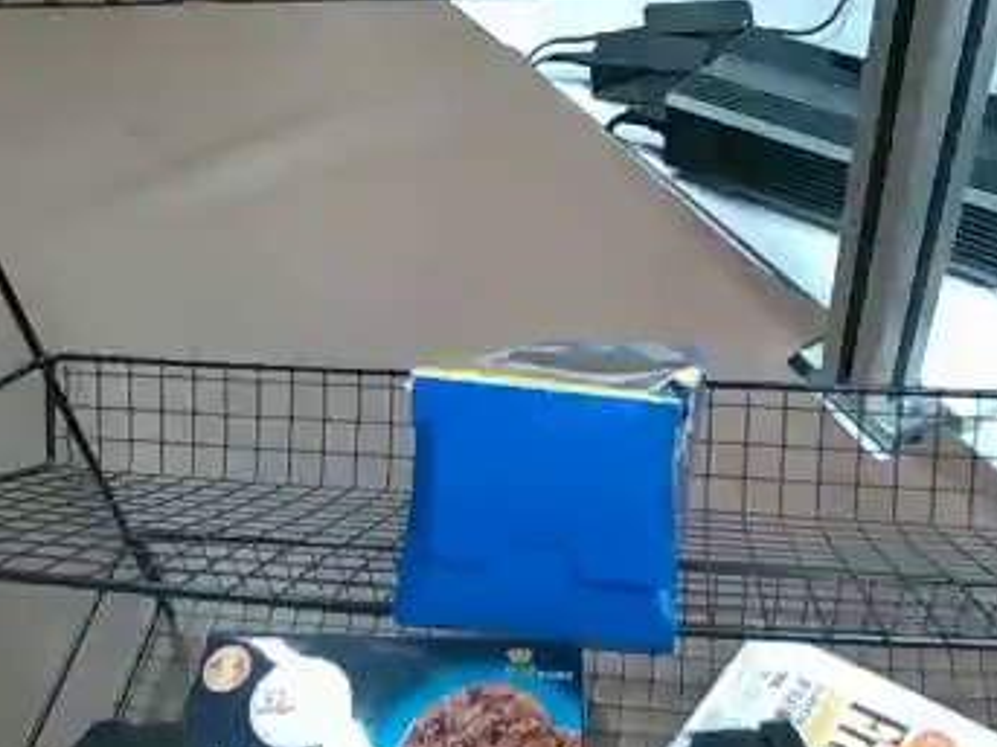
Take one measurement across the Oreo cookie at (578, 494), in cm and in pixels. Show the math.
Actual size ≈ 5.4 cm
Edge pixels: (413, 479), (683, 504)
Apparent size = √((683 - 413)² + (504 - 479)²) = 271 px
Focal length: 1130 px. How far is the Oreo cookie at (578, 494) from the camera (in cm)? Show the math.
Distance = focal length × actual size / apparent size = 1130 × 5.4 / 271 = 22.5 cm
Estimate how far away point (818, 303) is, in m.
0.673
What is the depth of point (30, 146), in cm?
87.3
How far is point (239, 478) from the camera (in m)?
0.609
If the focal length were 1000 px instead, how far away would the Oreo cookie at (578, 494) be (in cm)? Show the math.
Distance = focal length × actual size / apparent size = 1000 × 5.4 / 271 = 19.9 cm
